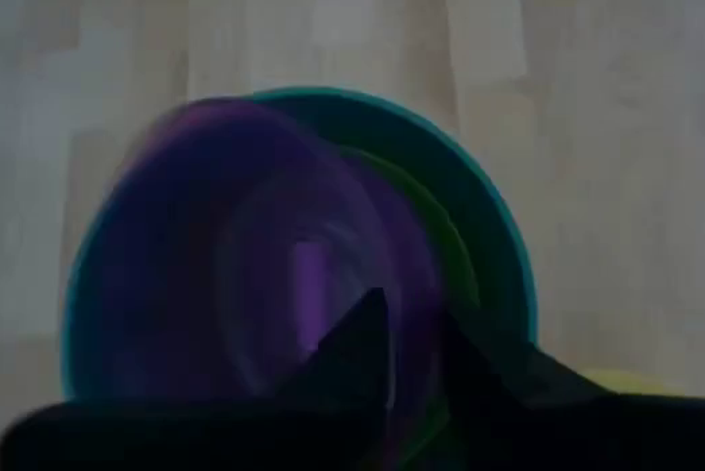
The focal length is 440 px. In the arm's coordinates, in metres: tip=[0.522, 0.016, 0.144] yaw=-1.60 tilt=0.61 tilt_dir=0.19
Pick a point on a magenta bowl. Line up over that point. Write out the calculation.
Magenta bowl: pixel (241, 257)
Where the gripper would land: (421, 321)
Gap right in the image ≈ -0.054 m
Gap up in the image ≈ 0.016 m
Image right, in the arm's axes = (cos(yaw), sin(yaw)) = (cos(-1.60), sin(-1.60)) = (-0.029, -1.000)
Image up, in the arm's axes = (-sin(yaw), cos(yaw)) = (1.000, -0.029)
Move = gap right × image right + gap up × image up = -0.054 × (-0.029, -1.000) + 0.016 × (1.000, -0.029) = (0.018, 0.054) m
Target = tip + move = (0.522, 0.016) + (0.018, 0.054) = (0.540, 0.070) m
Distance to move = √(0.018² + 0.054²) = 0.057 m
Lined up before moving (within 0.02 m)? 0.057 ≥ 0.02, so no
